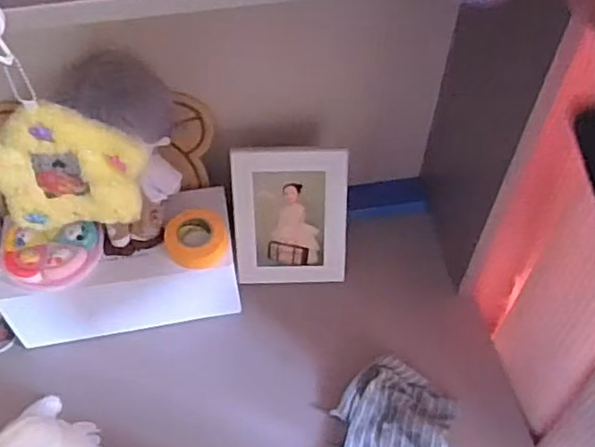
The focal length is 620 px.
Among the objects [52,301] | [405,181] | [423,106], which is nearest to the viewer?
[52,301]

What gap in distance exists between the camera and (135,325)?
31.68 inches

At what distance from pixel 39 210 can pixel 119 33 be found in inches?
12.27

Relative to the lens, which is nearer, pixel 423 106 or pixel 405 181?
pixel 423 106

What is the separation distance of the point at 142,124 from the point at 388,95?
0.35 m

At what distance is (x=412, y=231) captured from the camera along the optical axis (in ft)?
3.01

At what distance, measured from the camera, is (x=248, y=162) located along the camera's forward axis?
758 mm

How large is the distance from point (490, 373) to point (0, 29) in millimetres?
676

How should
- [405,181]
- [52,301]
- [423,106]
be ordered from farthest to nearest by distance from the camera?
1. [405,181]
2. [423,106]
3. [52,301]

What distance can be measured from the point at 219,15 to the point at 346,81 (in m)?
0.19

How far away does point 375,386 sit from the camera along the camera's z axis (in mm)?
734

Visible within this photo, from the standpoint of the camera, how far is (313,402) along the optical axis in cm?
73.9

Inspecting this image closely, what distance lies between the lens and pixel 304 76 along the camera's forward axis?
0.83 metres

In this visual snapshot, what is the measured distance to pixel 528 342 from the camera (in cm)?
73.5

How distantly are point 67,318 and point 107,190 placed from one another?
309mm

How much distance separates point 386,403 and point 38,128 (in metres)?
0.49

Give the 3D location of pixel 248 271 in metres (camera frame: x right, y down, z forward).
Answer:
(-0.068, 0.065, 0.832)

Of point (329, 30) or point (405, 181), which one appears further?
point (405, 181)

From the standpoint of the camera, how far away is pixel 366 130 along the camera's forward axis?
34.34 inches

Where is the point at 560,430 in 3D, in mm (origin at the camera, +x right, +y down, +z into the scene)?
(286, 226, 685)

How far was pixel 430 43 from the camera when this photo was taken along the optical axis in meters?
0.75

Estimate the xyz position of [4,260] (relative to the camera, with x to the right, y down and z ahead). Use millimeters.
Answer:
(-347, 43, 718)
